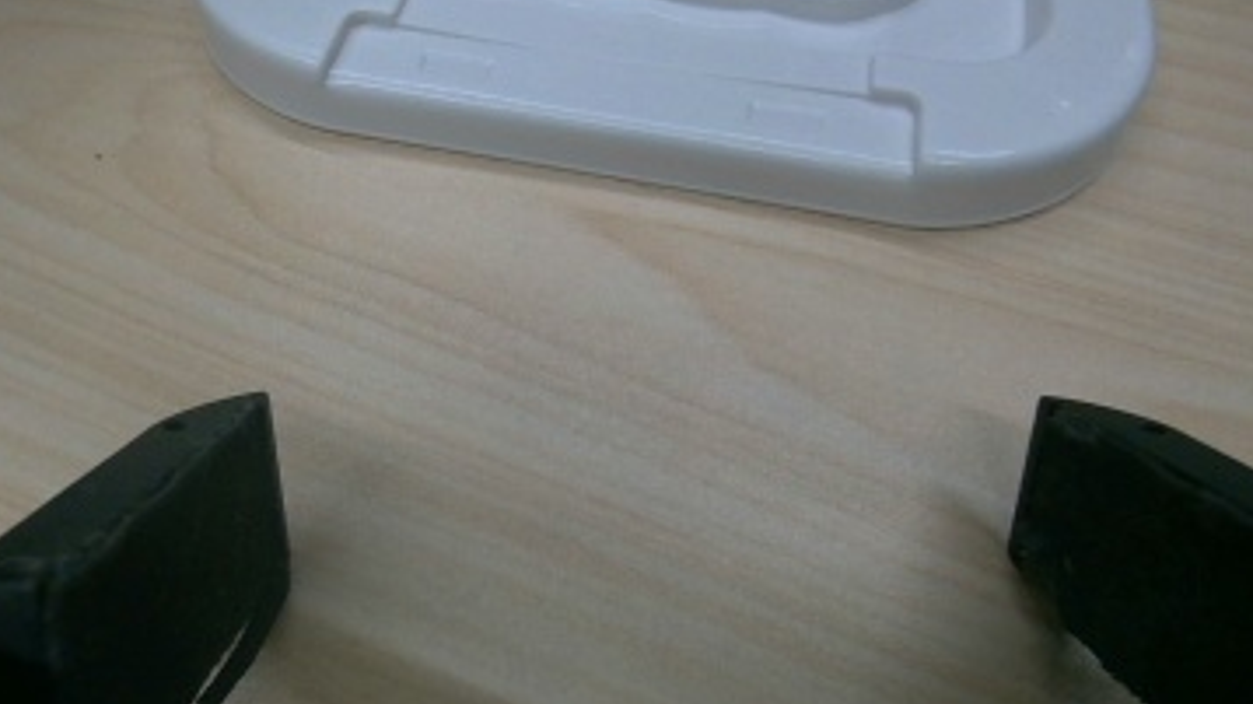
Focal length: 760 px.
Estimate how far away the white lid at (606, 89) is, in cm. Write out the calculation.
Actual size: about 14.5 cm
Endpoints: (246, 89), (1142, 89)
Apparent size = 1142 - 246 = 896 px
Distance = focal length * actual size / apparent size = 760 * 14.5 / 896 = 12.3 cm
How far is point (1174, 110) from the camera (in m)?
0.13
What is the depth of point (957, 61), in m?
0.12
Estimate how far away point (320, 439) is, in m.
0.10
